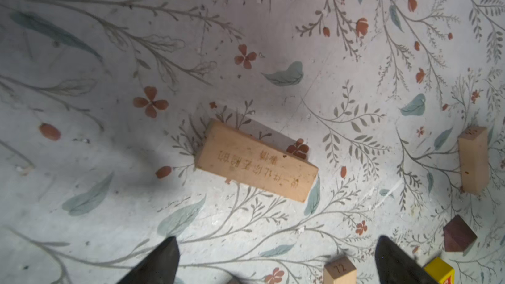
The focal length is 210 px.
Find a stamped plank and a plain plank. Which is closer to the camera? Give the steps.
Stamped plank: pixel (255, 160), depth: about 12.2 cm
Plain plank: pixel (474, 159), depth: about 22.4 cm
Depths: 12.2 < 22.4
Answer: stamped plank
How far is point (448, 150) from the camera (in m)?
0.226
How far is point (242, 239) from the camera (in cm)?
14.5
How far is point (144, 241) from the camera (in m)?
0.119
